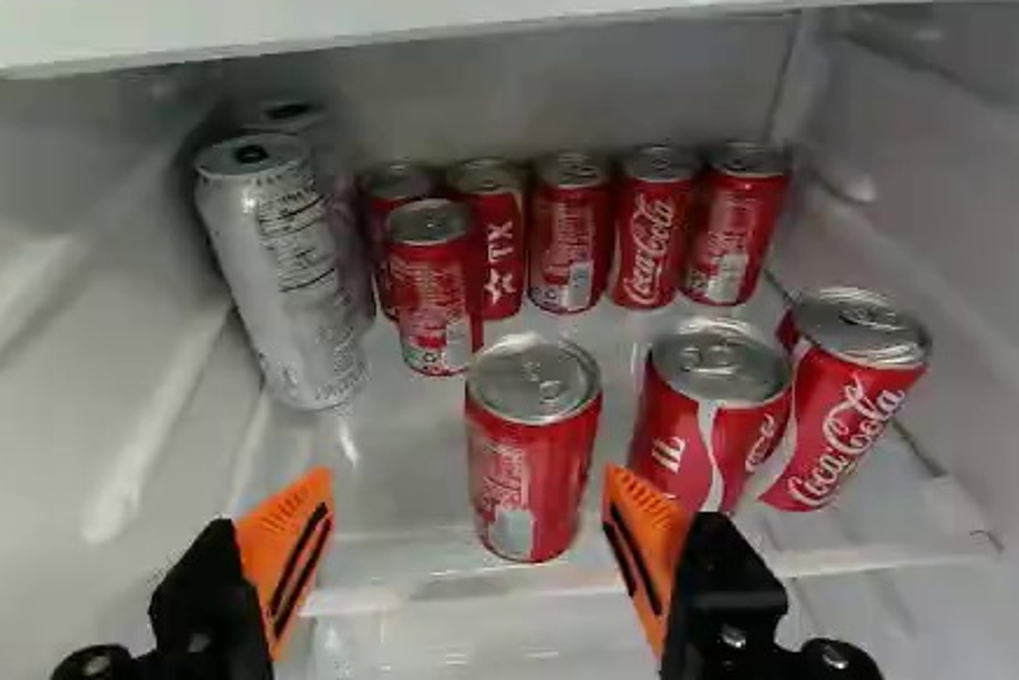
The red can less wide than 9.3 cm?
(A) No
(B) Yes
B
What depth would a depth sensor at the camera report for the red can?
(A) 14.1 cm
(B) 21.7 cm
B
